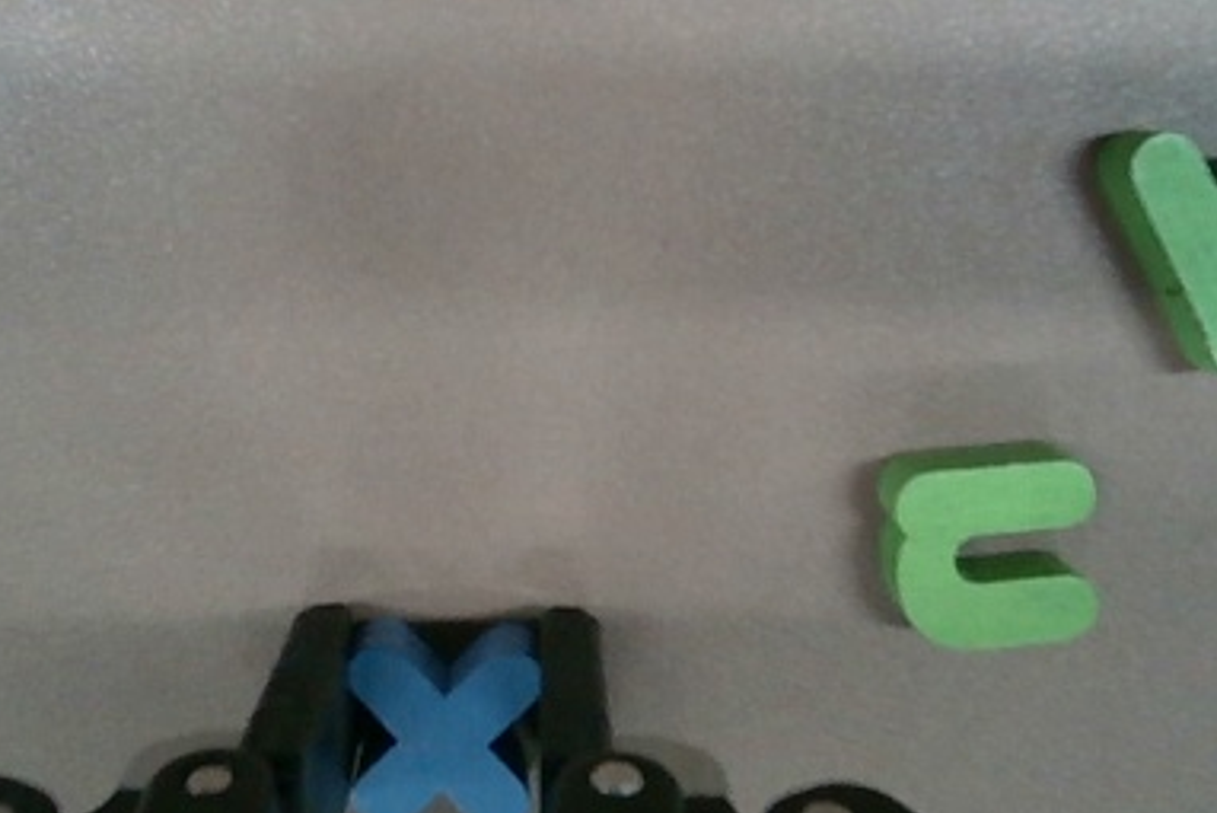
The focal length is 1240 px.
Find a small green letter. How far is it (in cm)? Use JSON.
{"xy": [1008, 489], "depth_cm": 14.5}
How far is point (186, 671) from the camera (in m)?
0.156
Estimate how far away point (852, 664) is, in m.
0.157
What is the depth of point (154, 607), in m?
0.155
